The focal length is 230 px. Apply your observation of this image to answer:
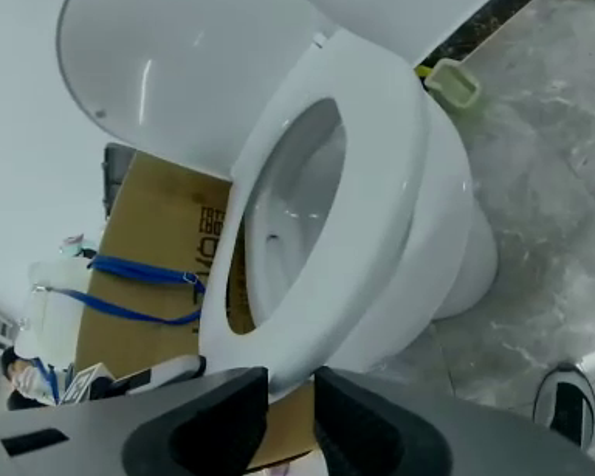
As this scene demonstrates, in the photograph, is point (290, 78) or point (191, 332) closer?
point (290, 78)

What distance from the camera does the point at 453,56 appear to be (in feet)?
1.725

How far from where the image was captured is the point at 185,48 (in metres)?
0.282

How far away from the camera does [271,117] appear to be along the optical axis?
369 mm

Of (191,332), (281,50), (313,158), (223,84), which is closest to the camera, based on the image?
(281,50)

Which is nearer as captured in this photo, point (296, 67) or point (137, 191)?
point (296, 67)

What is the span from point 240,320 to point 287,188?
0.281m

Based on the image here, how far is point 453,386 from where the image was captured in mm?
400

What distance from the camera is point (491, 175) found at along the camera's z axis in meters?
0.434

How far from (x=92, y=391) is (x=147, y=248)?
0.997 ft

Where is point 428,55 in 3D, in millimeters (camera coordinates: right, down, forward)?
(366, -511, 520)

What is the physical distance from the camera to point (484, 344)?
0.370 meters

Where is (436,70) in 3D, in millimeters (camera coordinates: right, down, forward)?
(350, -424, 480)

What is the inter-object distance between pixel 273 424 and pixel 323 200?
0.447 metres

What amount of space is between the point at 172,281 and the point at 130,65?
0.374m

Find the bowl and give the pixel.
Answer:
[460, 242]

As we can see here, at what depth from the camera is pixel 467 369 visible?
0.385 meters

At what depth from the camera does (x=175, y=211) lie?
501 millimetres
